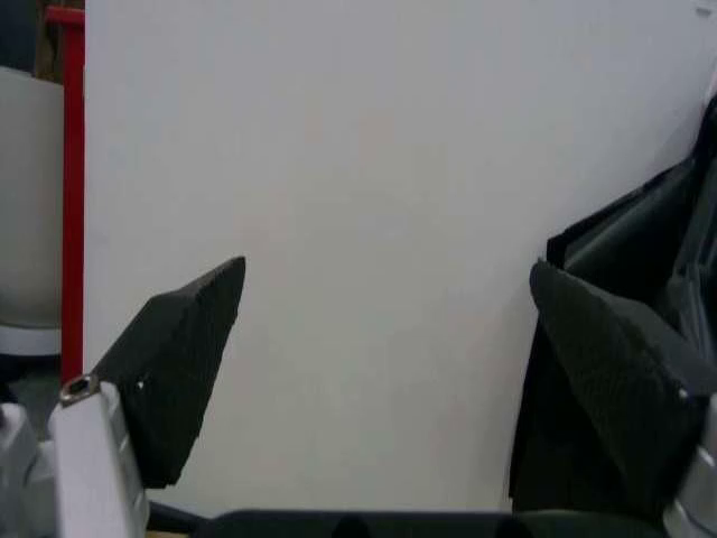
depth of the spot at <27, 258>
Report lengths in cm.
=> 71.2
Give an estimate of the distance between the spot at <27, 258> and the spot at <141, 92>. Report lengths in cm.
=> 48.3
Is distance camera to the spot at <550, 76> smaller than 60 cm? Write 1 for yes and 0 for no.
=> 1
